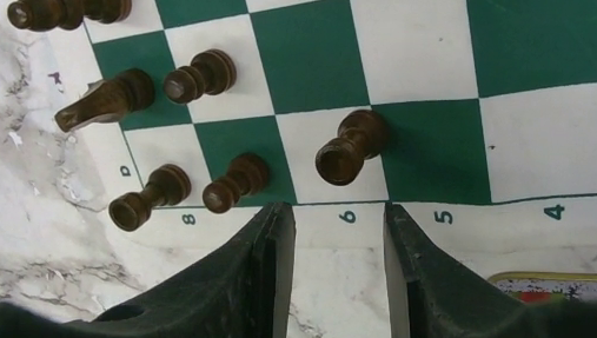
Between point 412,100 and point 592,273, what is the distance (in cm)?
8.5

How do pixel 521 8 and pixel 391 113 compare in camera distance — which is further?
pixel 391 113

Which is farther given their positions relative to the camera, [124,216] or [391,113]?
[124,216]

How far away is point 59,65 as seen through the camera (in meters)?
0.224

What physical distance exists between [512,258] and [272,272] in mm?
103

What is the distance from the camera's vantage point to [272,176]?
0.663 feet

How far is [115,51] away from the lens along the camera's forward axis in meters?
0.209

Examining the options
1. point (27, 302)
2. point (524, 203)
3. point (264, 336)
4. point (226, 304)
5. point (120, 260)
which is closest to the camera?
point (226, 304)

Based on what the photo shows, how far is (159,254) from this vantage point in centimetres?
24.9

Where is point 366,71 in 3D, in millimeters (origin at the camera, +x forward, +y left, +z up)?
(168, -23, 33)

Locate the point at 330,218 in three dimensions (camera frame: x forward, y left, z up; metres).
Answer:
(0.199, -0.013, -0.019)

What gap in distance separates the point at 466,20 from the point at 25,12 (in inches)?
5.29

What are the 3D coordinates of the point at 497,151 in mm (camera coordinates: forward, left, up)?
(159, -64, 6)

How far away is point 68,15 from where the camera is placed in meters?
0.176

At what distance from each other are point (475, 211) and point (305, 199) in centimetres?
6.5

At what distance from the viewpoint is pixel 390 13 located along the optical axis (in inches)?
6.14

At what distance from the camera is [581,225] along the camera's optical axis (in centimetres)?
15.9

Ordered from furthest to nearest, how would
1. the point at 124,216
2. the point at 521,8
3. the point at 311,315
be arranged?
the point at 311,315
the point at 124,216
the point at 521,8

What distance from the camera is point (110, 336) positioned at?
0.045 meters

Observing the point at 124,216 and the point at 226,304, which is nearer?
the point at 226,304

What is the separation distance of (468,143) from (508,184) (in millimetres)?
19

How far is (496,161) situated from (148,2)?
0.449 ft

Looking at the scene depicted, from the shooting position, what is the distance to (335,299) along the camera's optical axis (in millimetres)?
217
